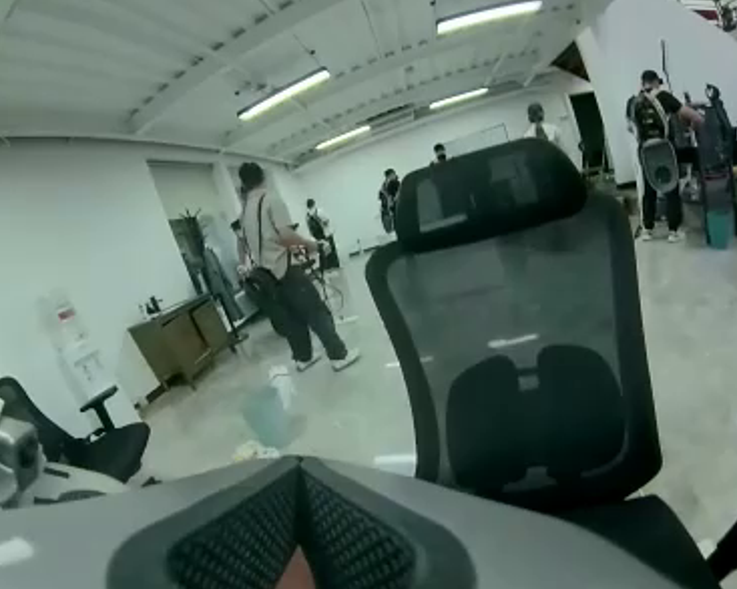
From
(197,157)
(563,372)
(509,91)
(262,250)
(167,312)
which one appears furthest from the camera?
(509,91)

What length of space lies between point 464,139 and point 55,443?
6168mm

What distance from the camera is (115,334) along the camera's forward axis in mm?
2220

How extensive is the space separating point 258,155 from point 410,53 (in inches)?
129.61

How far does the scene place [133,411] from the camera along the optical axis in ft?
6.422

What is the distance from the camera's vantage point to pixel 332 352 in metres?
2.268

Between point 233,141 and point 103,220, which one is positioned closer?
point 103,220

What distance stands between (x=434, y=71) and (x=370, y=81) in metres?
1.220

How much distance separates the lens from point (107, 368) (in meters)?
1.844

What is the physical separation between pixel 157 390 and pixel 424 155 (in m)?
5.584

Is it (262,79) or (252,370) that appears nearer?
(252,370)

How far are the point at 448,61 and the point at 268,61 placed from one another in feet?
9.972

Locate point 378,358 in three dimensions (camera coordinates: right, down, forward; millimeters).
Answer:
(83, 490, 2308)

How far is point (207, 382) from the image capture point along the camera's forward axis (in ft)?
8.453

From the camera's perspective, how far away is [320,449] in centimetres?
148.1

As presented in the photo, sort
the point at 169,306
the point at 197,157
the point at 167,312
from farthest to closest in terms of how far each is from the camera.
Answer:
the point at 197,157 → the point at 169,306 → the point at 167,312

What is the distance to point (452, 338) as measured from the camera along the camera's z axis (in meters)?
0.602

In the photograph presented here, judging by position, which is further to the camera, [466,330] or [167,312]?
[167,312]

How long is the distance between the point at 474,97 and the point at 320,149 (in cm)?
308.2

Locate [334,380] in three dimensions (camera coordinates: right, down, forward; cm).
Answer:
(-23.7, 62.7, 213.9)

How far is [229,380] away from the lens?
2.534m

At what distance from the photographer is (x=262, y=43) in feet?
7.206

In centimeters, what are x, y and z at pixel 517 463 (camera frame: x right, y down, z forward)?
(29.0, 30.9, 51.5)
